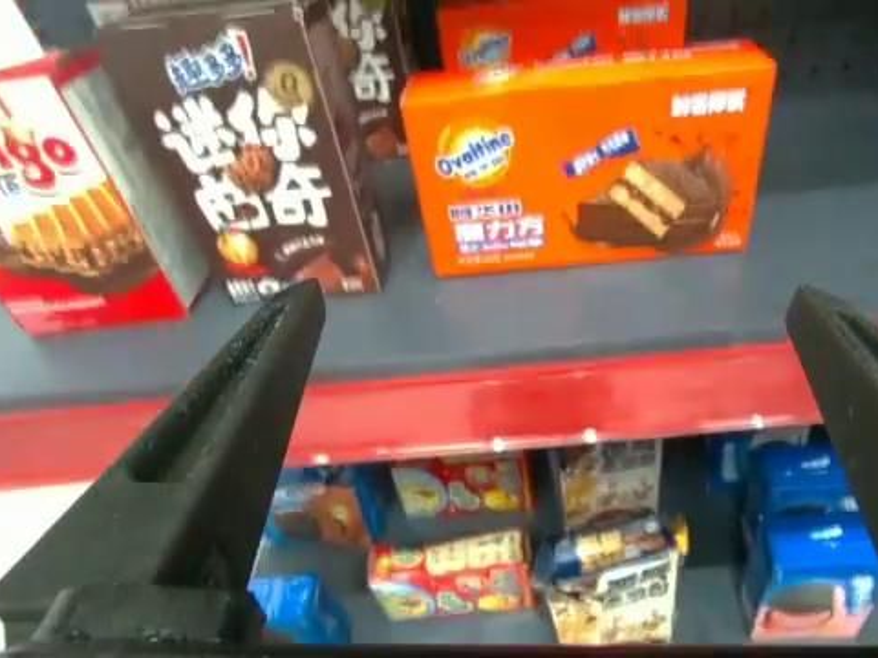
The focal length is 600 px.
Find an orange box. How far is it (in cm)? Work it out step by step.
Pixel: (588, 156)
Edges: (415, 177), (763, 143)
Span in the image = sqrt((763 - 415)^2 + (177 - 143)^2) = 350 px
Real span: about 17.1 cm
Distance = focal length * real span / span in the image = 600 * 17.1 / 350 = 29.3 cm
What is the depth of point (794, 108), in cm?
47.1
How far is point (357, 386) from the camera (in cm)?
29.3
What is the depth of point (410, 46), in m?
0.43
